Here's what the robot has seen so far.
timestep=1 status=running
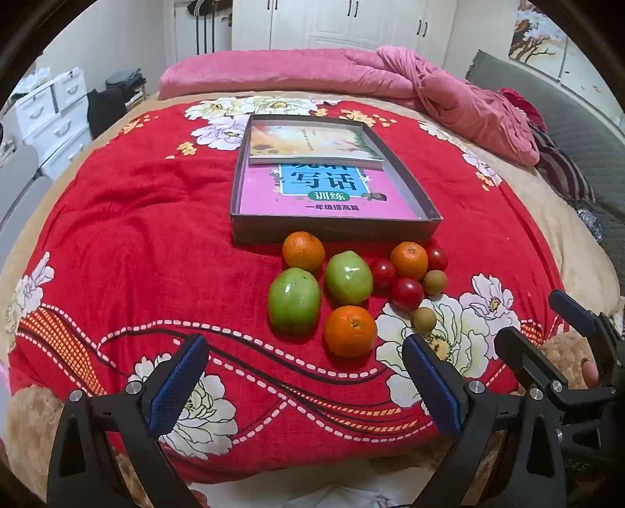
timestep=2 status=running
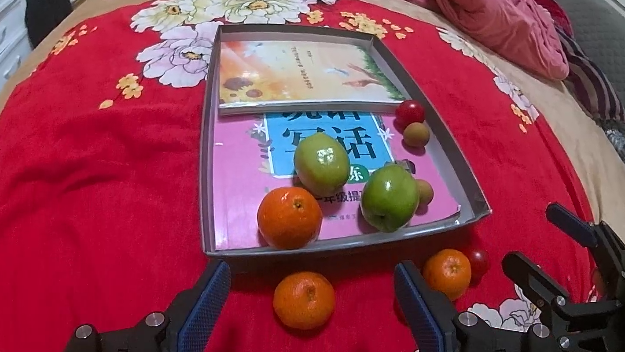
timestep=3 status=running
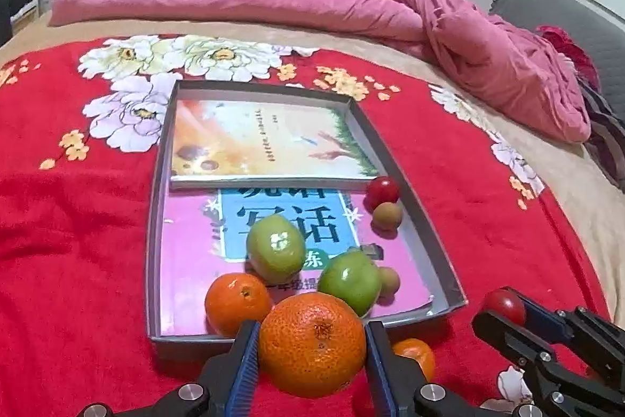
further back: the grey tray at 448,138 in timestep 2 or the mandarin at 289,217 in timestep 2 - the grey tray
